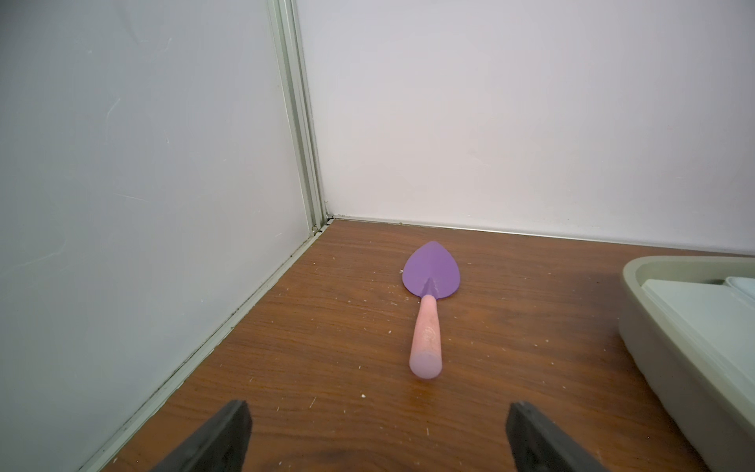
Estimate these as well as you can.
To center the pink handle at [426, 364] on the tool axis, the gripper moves 3.9 centimeters to the right and 8.5 centimeters down.
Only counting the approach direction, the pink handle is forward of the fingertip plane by 8.8 centimeters.
